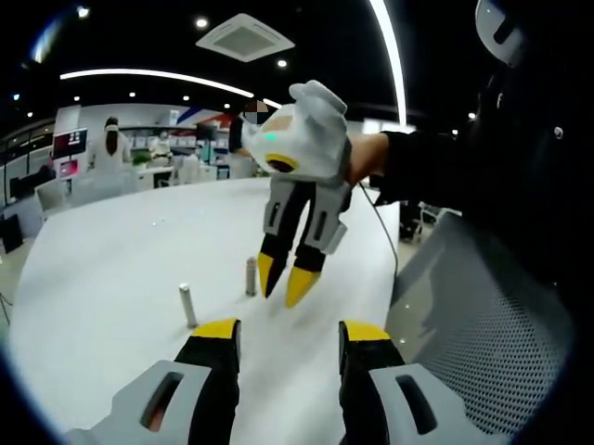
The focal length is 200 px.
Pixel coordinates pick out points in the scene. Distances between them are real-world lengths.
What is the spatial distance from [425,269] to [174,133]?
526.6 cm

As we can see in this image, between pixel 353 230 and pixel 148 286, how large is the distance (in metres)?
0.545

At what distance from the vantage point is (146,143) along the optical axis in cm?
325.6

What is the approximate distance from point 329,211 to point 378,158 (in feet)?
0.310

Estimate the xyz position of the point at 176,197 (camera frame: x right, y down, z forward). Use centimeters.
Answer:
(-55.6, -15.1, 79.6)

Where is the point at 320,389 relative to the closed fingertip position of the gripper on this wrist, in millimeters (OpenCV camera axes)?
(20, 90, 20)

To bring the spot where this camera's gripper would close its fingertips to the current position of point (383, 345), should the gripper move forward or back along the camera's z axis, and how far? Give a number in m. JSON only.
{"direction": "back", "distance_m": 0.038}

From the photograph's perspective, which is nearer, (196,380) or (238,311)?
(196,380)

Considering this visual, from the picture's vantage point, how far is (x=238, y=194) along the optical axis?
953mm

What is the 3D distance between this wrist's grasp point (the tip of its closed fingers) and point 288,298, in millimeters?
68

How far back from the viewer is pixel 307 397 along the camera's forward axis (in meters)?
0.127

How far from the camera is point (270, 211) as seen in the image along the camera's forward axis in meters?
0.204

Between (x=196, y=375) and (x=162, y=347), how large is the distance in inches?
6.23

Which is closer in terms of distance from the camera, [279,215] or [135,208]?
[279,215]

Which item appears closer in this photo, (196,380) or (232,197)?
(196,380)

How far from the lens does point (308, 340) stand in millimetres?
195

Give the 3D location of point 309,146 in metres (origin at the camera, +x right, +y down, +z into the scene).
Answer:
(0.010, -0.058, 0.128)

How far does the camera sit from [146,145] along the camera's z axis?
3.276 m

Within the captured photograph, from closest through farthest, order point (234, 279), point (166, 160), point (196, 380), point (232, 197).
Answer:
point (196, 380)
point (234, 279)
point (232, 197)
point (166, 160)

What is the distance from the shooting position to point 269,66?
282.4 cm

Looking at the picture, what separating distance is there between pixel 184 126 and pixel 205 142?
2.583 ft

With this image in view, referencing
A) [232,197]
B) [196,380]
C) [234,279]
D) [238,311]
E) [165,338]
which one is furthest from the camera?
[232,197]

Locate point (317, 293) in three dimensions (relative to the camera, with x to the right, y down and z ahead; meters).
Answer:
(0.034, 0.097, 0.282)

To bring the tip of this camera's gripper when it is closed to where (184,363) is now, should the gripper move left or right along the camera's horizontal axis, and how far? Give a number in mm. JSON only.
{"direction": "left", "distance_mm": 48}

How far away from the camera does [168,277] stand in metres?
0.260

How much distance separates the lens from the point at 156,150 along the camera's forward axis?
2.909 m

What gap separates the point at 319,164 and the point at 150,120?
522.3cm
